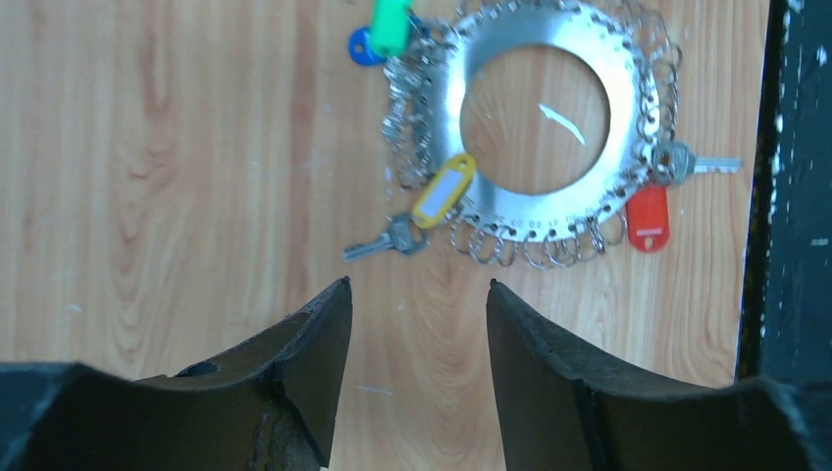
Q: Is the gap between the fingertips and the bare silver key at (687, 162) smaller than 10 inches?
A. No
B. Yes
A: B. Yes
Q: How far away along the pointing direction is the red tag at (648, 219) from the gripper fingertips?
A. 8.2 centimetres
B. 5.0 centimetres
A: A. 8.2 centimetres
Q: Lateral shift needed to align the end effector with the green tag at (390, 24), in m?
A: left 0.018 metres
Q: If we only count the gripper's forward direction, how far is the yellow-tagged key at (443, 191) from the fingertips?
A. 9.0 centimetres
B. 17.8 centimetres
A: A. 9.0 centimetres
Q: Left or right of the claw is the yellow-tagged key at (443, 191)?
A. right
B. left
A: A. right
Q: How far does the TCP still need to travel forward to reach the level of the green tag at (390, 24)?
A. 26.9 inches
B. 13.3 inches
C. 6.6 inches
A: C. 6.6 inches
